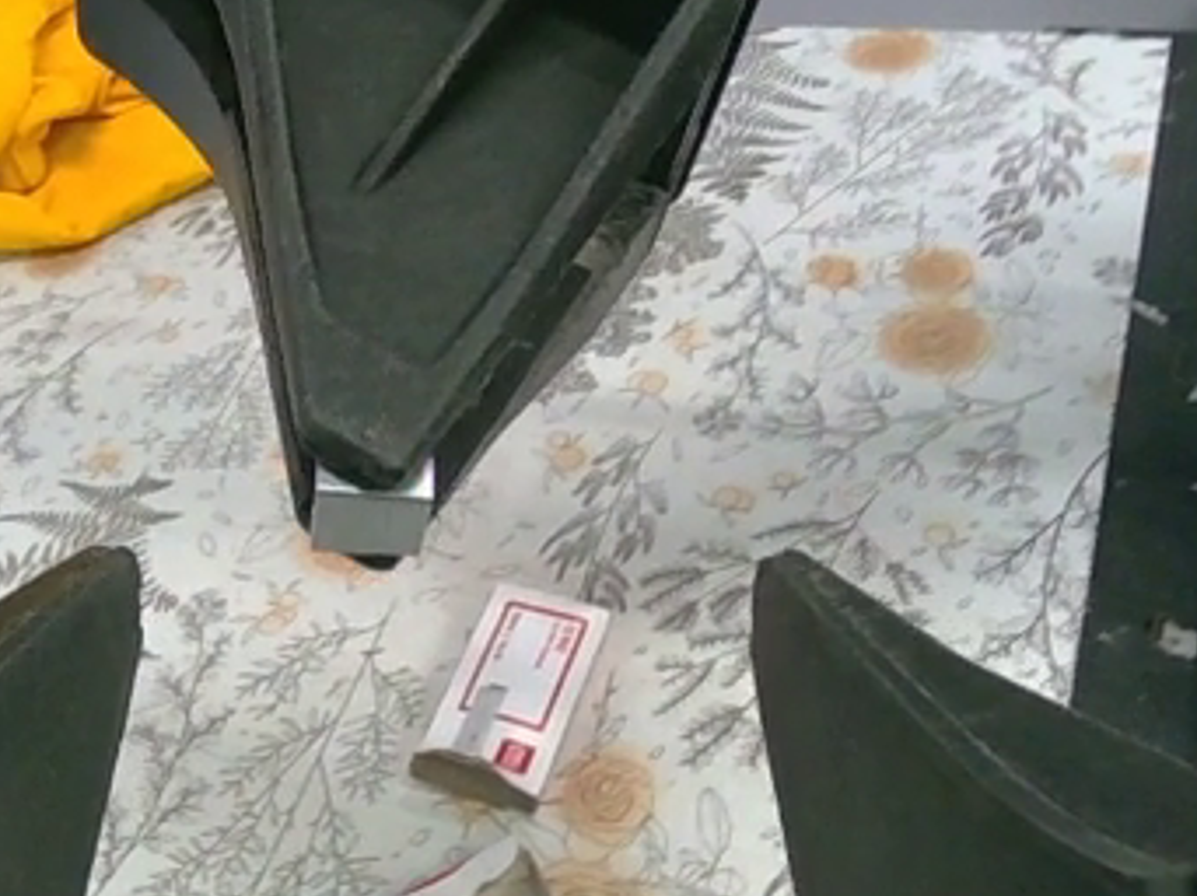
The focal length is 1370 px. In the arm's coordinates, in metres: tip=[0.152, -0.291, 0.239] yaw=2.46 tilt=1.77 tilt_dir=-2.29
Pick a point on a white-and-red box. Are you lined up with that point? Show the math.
White-and-red box: at (491, 747)
Going straight down, the gripper lands at: (439, 577)
Error right in the image ~ -0.027 m (measured in the arm's xy plane; from this camera angle, the point appears right of the landing spot)
Error up in the image ~ 0.136 m (measured in the arm's xy plane; from this camera angle, the point appears below the landing spot)
Image right, in the arm's axes = (cos(yaw), sin(yaw)) = (cos(2.46), sin(2.46)) = (-0.777, 0.630)
Image up, in the arm's axes = (-sin(yaw), cos(yaw)) = (-0.630, -0.777)
Move = error right * image right + error up * image up = -0.027 * (-0.777, 0.630) + 0.136 * (-0.630, -0.777) = (-0.065, -0.123) m
New position = tip + move = (0.152, -0.291) + (-0.065, -0.123) = (0.087, -0.414) m
Distance to move = sqrt((-0.065)**2 + (-0.123)**2) = 0.139 m
Lined up (within 0.02 m)? 0.139 >= 0.02, so no
